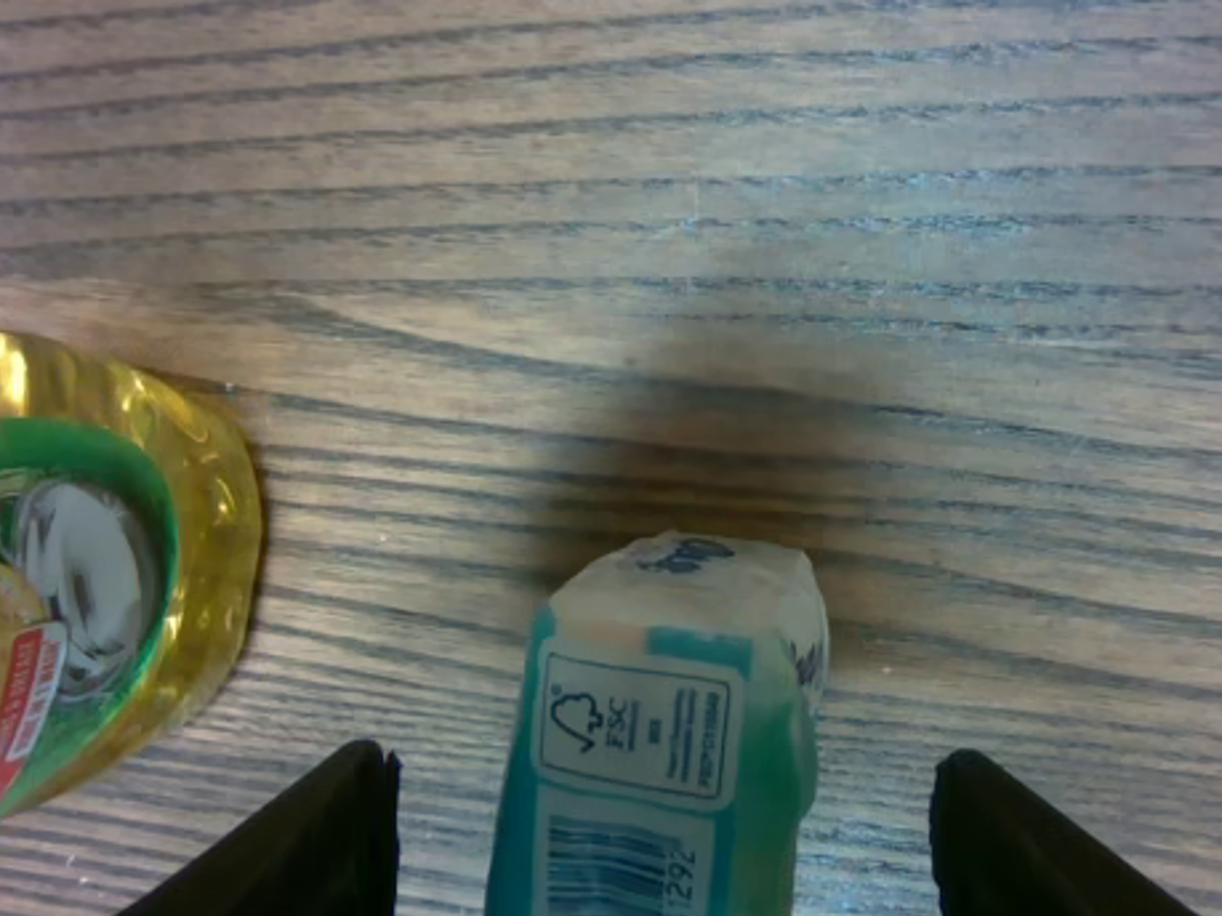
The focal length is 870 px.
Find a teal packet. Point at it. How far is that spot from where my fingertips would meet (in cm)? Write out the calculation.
Where the fingertips would meet: at (685, 792), depth ≈ 9.5 cm
Teal packet: at (661, 770), depth ≈ 7.3 cm
Ahead = object depth − fingertip depth = 7.3 − 9.5 = -2.2 cm
Right of the fingertips ≈ -0.2 cm
Down from the fingertips ≈ -1.0 cm
Distance = √(ahead² + right² + down²) = √((-2.2)² + (-0.2)² + (-1.0)²) = 2.4 cm
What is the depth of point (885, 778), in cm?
12.6
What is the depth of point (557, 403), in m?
0.13
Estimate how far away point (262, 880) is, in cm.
6.6
